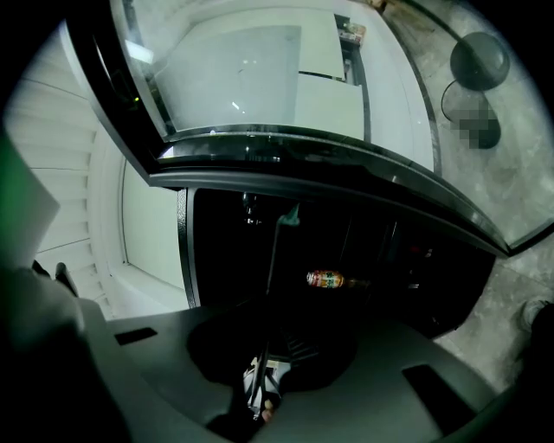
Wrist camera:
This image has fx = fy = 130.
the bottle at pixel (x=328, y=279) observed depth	36 cm
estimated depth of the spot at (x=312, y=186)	8 cm
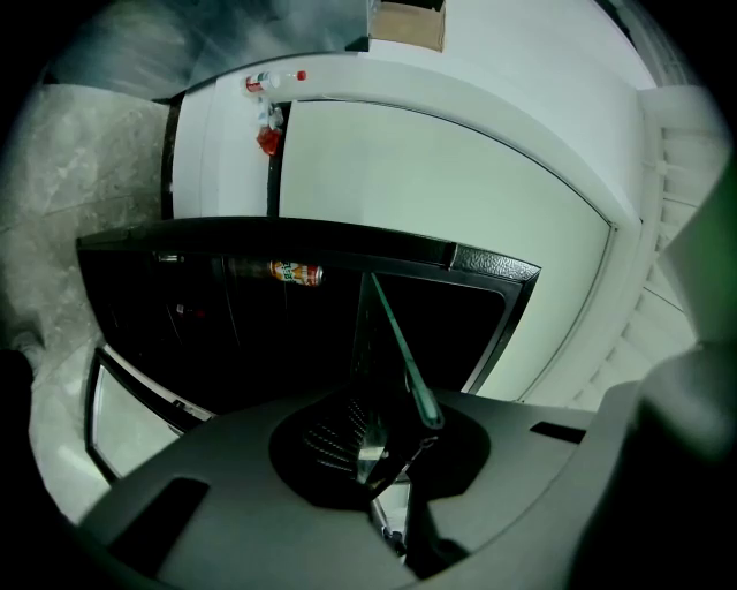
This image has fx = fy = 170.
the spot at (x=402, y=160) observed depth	51 cm
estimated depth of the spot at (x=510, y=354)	93 cm
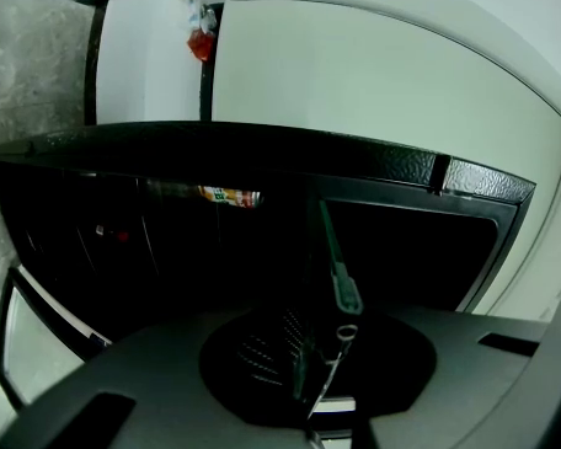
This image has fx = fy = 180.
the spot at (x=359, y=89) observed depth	44 cm
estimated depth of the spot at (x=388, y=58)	37 cm
